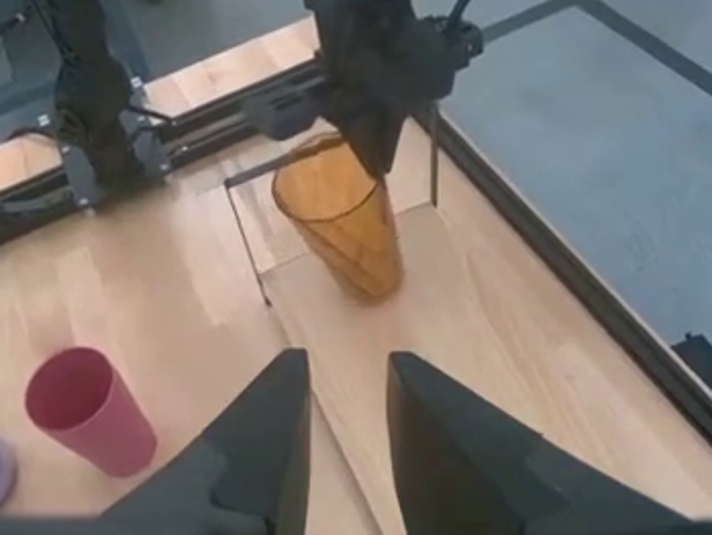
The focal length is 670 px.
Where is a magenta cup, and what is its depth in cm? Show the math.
Location: (86, 431)
Opposite edges: (65, 444), (126, 384)
Apparent size = sqrt((126 - 65)**2 + (444 - 384)**2) = 86 px
True size ~ 6.5 cm
Depth = focal length * true size / apparent size = 670 * 6.5 / 86 = 50.6 cm
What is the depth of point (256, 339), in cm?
69.1
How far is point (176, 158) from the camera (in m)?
0.85
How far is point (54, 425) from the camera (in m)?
0.55
